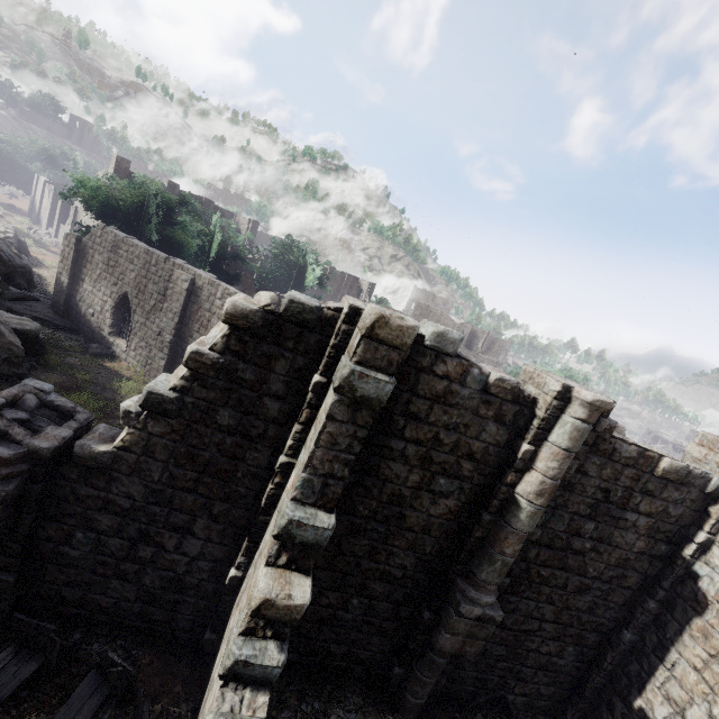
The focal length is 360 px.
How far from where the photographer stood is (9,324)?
51.1ft

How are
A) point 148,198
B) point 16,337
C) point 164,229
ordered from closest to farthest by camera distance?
point 16,337
point 148,198
point 164,229

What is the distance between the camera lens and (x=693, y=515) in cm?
813

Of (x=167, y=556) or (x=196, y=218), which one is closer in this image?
(x=167, y=556)

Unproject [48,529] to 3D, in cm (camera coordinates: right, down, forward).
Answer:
(-587, 321, 679)

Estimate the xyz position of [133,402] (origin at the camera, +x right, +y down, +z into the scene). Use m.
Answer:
(-4.07, 0.78, 6.47)

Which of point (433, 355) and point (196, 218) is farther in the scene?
point (196, 218)

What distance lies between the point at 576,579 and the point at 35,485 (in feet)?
36.9

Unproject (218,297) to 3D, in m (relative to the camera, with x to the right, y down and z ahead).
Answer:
(-6.96, -3.08, 17.73)

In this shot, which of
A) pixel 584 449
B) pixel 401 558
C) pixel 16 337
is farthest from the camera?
pixel 16 337

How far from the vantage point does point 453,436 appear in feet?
23.4

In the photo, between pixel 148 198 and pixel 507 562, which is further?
pixel 148 198

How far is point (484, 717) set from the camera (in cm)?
897

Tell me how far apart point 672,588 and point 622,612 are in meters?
1.29

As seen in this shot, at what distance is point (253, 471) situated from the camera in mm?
6898

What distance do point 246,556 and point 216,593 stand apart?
1.41m

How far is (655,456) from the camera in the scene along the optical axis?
766 cm

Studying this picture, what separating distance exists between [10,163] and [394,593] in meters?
81.0

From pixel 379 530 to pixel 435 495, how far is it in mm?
1389

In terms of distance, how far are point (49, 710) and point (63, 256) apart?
24.0 meters

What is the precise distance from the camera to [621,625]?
8750mm

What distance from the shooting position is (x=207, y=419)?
6543mm

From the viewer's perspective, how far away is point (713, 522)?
7887 millimetres
